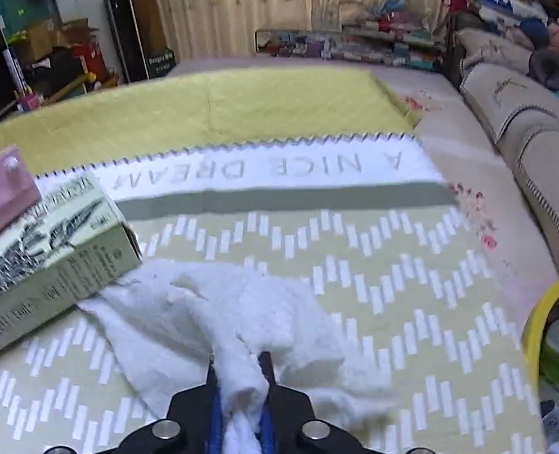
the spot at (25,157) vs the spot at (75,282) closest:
spot at (75,282)
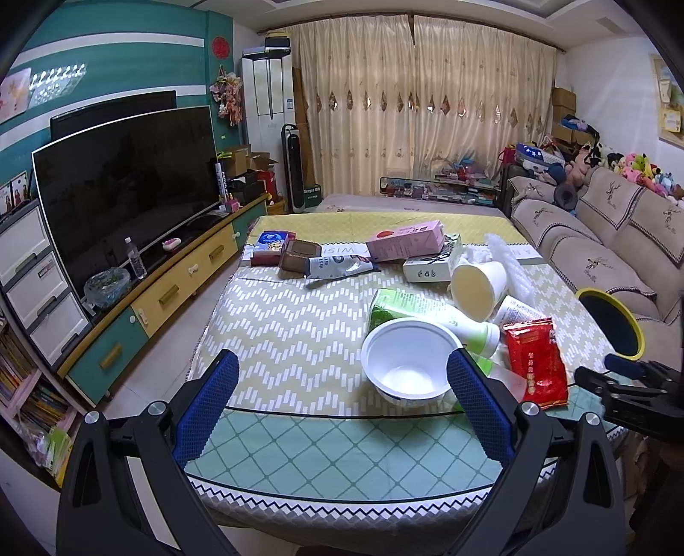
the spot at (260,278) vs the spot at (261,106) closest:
spot at (260,278)
